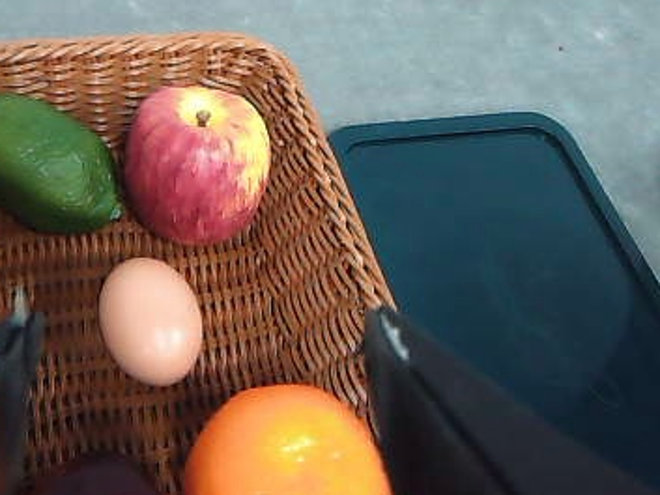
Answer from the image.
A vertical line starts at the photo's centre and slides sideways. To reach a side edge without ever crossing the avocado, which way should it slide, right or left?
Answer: right
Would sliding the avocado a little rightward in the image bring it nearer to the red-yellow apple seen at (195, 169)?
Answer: yes
